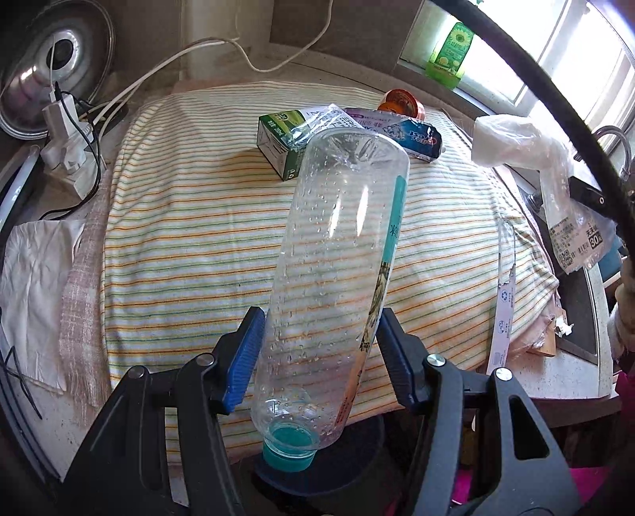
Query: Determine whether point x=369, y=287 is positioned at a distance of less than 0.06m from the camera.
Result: No.
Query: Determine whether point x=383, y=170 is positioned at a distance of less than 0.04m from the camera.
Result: No.
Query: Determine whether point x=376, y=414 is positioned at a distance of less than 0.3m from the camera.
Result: Yes.
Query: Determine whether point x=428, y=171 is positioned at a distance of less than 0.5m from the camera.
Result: Yes.
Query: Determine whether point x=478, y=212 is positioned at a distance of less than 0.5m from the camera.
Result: Yes.
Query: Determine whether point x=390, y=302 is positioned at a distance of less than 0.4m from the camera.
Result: Yes.
